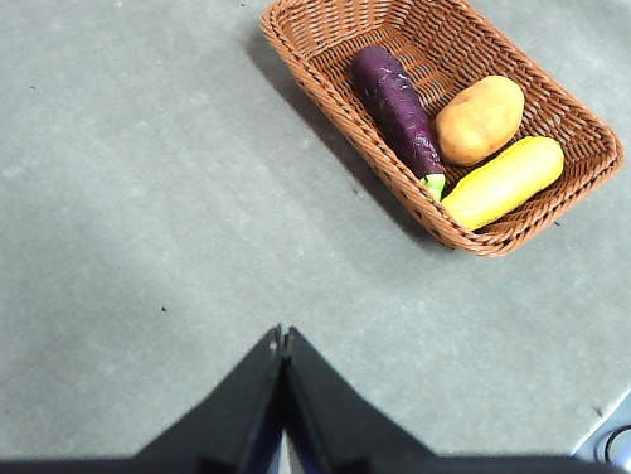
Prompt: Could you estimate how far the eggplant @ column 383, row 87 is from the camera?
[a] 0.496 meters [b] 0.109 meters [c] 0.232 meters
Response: [a]

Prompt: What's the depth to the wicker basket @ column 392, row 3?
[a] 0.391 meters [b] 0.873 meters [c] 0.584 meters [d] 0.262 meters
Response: [c]

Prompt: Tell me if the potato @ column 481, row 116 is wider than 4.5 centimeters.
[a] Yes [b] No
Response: [a]

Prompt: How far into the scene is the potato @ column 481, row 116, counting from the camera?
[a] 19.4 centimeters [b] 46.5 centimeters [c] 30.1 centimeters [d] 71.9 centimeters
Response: [b]

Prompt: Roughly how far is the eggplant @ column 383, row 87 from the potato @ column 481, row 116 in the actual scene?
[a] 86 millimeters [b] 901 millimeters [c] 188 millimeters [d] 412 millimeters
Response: [a]

